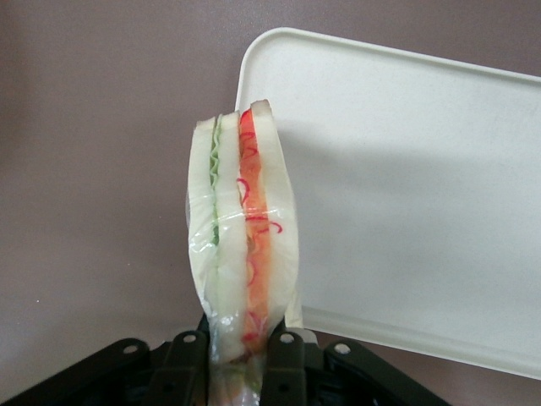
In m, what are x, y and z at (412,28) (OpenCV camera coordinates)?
(0.105, -0.135, 0.245)

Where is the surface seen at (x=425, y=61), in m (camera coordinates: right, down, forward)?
(0.118, -0.113, 0.251)

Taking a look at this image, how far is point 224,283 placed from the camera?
128mm

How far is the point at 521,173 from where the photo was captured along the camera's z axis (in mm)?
273

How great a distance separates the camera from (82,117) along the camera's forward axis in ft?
0.976

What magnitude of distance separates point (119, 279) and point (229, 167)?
27.4 cm

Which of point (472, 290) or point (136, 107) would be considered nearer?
point (136, 107)

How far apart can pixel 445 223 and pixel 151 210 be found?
277 mm

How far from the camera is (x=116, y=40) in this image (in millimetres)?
271

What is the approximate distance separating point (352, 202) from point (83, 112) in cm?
25.7

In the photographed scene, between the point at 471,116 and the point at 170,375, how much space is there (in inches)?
11.06

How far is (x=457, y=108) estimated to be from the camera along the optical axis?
0.261 meters

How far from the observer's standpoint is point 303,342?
4.54 inches

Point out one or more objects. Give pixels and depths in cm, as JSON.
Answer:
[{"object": "sandwich", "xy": [241, 255], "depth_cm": 13.0}]

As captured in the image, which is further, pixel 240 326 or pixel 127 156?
pixel 127 156

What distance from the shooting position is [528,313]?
31.7 centimetres

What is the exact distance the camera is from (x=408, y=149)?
0.905 feet

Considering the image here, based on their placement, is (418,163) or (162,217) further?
(162,217)
